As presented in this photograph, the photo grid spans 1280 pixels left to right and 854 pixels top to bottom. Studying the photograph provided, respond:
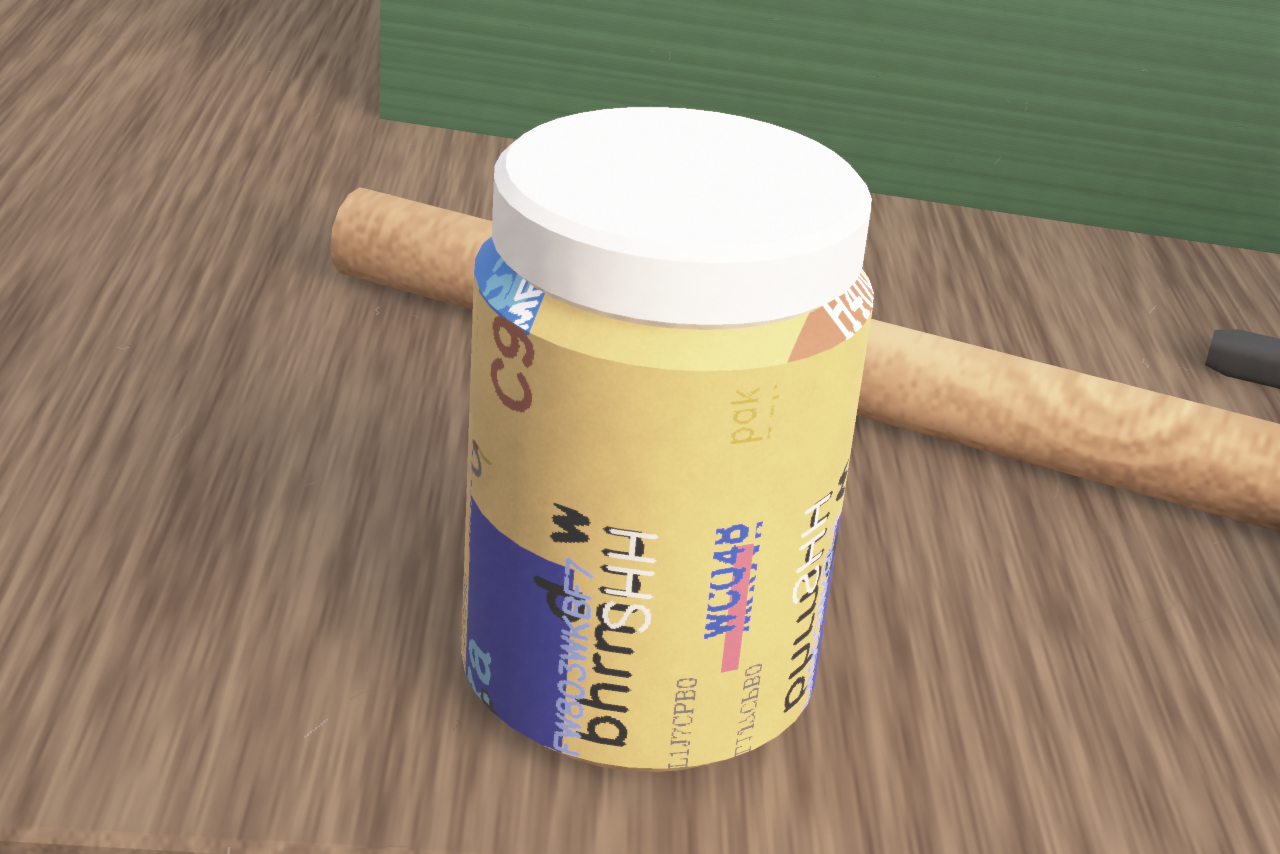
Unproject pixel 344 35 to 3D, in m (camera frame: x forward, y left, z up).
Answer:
(0.703, 0.111, 0.148)

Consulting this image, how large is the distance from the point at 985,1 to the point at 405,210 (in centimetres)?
19.5

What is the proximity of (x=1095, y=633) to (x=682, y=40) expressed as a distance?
271 millimetres

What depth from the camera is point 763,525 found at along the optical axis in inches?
12.72

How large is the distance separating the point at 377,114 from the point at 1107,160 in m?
0.242

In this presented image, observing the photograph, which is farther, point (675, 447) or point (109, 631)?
point (109, 631)

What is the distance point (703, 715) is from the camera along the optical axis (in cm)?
34.0

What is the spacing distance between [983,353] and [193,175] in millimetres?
261

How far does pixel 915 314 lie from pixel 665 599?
8.99 inches

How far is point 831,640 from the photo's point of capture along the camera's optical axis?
393 millimetres

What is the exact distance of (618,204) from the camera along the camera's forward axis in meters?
0.309

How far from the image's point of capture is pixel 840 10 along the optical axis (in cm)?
58.2

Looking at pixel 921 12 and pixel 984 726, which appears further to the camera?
pixel 921 12

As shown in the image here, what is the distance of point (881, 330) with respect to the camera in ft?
1.524

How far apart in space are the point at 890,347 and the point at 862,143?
6.22 inches

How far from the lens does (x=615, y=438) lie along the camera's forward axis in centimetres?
31.0

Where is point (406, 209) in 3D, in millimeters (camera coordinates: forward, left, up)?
(507, 63, 59)

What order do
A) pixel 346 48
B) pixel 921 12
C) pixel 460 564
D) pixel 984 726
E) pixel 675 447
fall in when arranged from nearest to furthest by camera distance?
pixel 675 447, pixel 984 726, pixel 460 564, pixel 921 12, pixel 346 48

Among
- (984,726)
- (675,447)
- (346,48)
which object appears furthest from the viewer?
(346,48)

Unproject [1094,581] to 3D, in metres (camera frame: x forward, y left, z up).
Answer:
(0.420, -0.102, -0.035)

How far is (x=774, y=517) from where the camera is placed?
324mm

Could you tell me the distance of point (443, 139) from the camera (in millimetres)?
620
